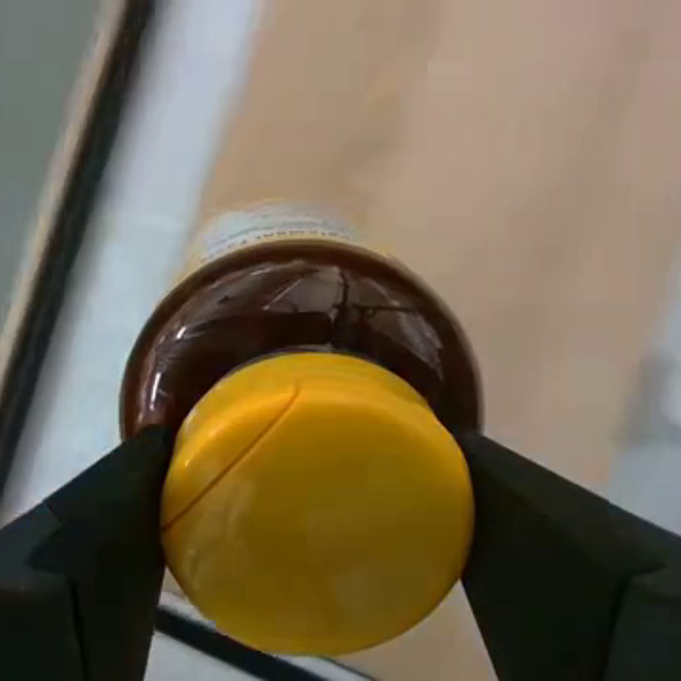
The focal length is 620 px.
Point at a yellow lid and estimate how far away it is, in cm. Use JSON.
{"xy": [318, 490], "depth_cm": 8.4}
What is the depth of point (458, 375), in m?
0.12
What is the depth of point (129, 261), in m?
0.46
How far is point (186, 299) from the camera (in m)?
0.12
